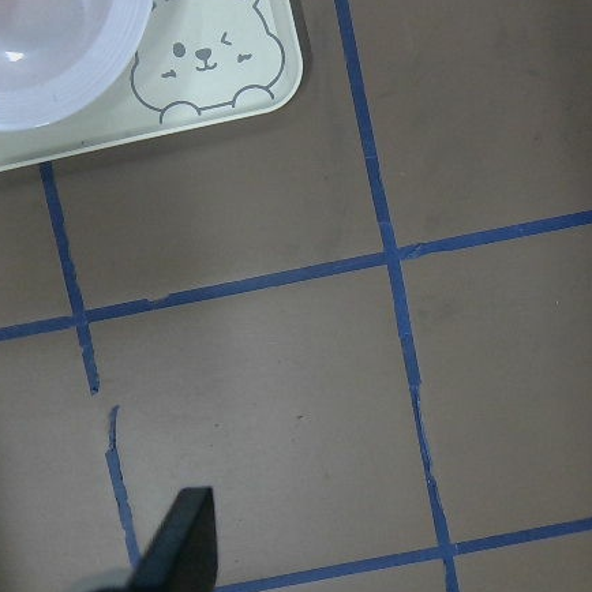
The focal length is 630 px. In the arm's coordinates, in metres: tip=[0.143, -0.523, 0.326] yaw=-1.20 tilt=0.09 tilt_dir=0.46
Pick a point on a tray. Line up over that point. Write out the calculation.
Tray: at (220, 57)
Where the gripper would land: (378, 334)
Error right in the picture ~ -0.113 m
Error up in the picture ~ 0.210 m
Picture right, in the arm's axes = (cos(yaw), sin(yaw)) = (cos(-1.20), sin(-1.20)) = (0.362, -0.932)
Picture up, in the arm's axes = (-sin(yaw), cos(yaw)) = (0.932, 0.362)
Move = error right * picture right + error up * picture up = -0.113 * (0.362, -0.932) + 0.210 * (0.932, 0.362) = (0.155, 0.181) m
New position = tip + move = (0.143, -0.523) + (0.155, 0.181) = (0.298, -0.342) m
Length of the move = sqrt(0.155**2 + 0.181**2) = 0.238 m
Lined up before the move (within 0.02 m)? 0.238 >= 0.02, so no
